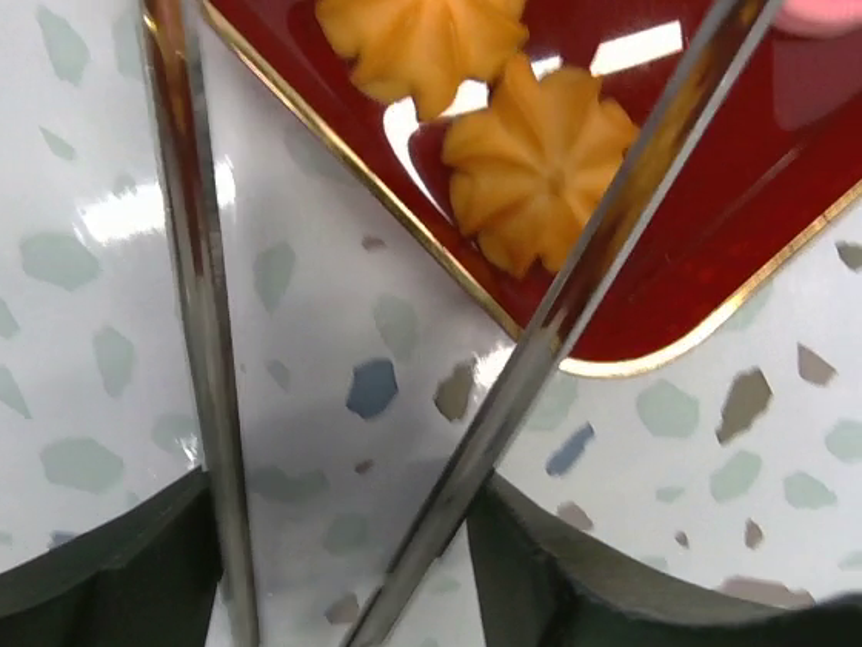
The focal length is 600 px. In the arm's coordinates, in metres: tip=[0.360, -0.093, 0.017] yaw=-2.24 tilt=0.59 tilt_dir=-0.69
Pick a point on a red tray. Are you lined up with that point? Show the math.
Red tray: pixel (775, 168)
Where the gripper would land: (346, 466)
Offset right in the image ≈ 0.097 m
Offset up in the image ≈ 0.073 m
Image right, in the arm's axes = (cos(yaw), sin(yaw)) = (cos(-2.24), sin(-2.24)) = (-0.620, -0.784)
Image up, in the arm's axes = (-sin(yaw), cos(yaw)) = (0.784, -0.620)
Move = offset right × image right + offset up × image up = 0.097 × (-0.620, -0.784) + 0.073 × (0.784, -0.620) = (-0.003, -0.121) m
New position = tip + move = (0.360, -0.093) + (-0.003, -0.121) = (0.357, -0.214) m
Length of the move = √((-0.003)² + (-0.121)²) = 0.121 m
Lined up (within 0.02 m)? 0.121 ≥ 0.02, so no
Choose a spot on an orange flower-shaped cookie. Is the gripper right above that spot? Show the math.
Orange flower-shaped cookie: pixel (534, 160)
Where the gripper would land: (346, 466)
Offset right in the image ≈ 0.039 m
Offset up in the image ≈ 0.073 m
Image right, in the arm's axes = (cos(yaw), sin(yaw)) = (cos(-2.24), sin(-2.24)) = (-0.620, -0.784)
Image up, in the arm's axes = (-sin(yaw), cos(yaw)) = (0.784, -0.620)
Move = offset right × image right + offset up × image up = 0.039 × (-0.620, -0.784) + 0.073 × (0.784, -0.620) = (0.033, -0.076) m
New position = tip + move = (0.360, -0.093) + (0.033, -0.076) = (0.393, -0.169) m
Length of the move = √(0.033² + (-0.076)²) = 0.083 m
Lined up (within 0.02 m)? 0.083 ≥ 0.02, so no
